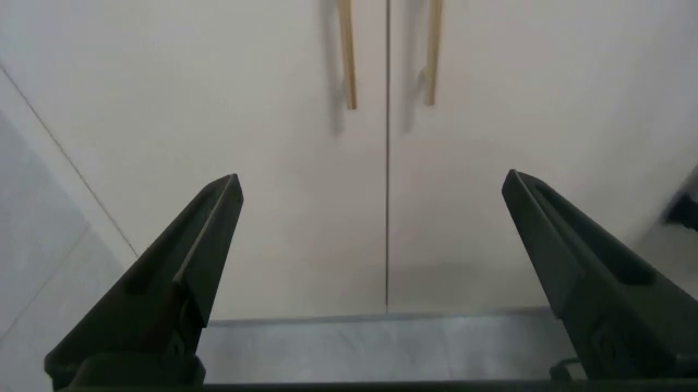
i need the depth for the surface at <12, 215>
Approximately 15.7 in.
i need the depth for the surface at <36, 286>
Approximately 16.6 in.
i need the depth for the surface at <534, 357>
Approximately 27.2 in.
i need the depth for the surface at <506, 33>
Approximately 15.2 in.
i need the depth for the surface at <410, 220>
Approximately 22.8 in.
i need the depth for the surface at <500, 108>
Approximately 17.6 in.
